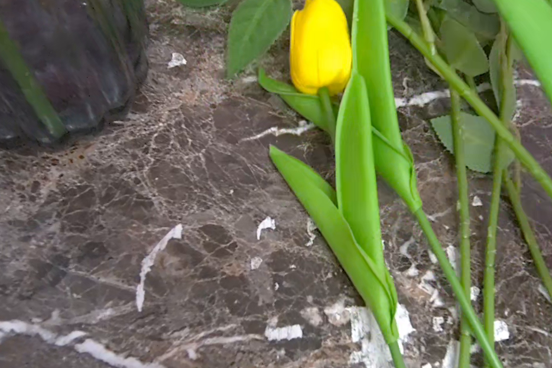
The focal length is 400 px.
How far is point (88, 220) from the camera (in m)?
0.187
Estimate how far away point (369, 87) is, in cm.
20.3
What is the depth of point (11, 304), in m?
0.171
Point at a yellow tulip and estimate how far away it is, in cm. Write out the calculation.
Pixel: (320, 50)
Endpoints: (290, 45), (350, 45)
Size in the image = 350 - 290 = 60 px
Physical size ≈ 3.1 cm
Distance = focal length * physical size / size in the image = 400 * 3.1 / 60 = 20.7 cm
